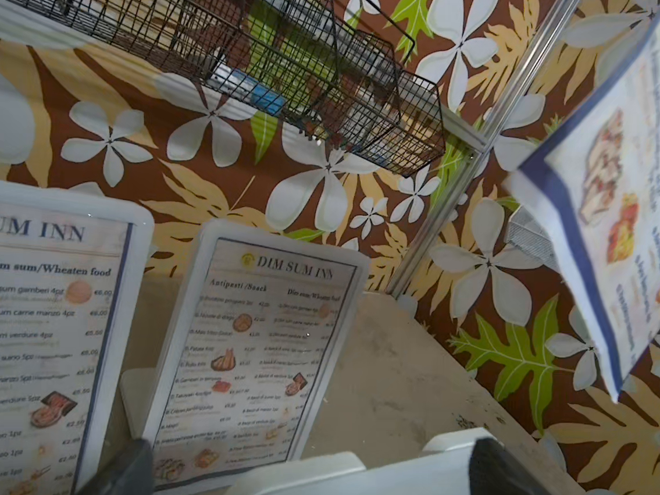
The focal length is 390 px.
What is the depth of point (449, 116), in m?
0.74
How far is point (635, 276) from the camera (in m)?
0.14
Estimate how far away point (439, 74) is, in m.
0.71
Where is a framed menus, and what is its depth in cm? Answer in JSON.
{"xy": [264, 311], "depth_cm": 31.1}
